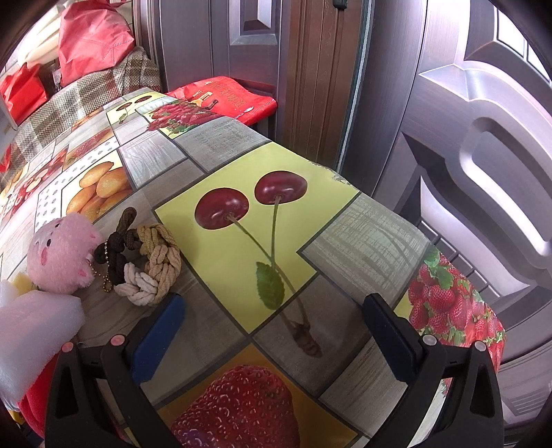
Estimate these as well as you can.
Query: Looking at this photo, would you say pixel (x=282, y=152) is nearer to the camera than pixel (x=392, y=86)? (Y/N)
Result: Y
Query: How far is pixel (x=257, y=389) from where the picture was taken?
Result: 82 millimeters
Query: Which is nearer to us in this shot, pixel (x=291, y=111) or pixel (x=216, y=139)?
Result: pixel (x=216, y=139)
Query: Find out if pixel (x=405, y=271) is farther than 200 millimeters from the camera
(Y/N)
Result: N
Query: Compute the norm of the vector from pixel (x=301, y=315) to pixel (x=216, y=139).
Result: 182 millimeters
Query: how far away is pixel (x=301, y=315) from the camera in this shot
Result: 106 millimeters
Query: distance pixel (x=405, y=271) and pixel (x=257, y=389)
Result: 112 millimeters
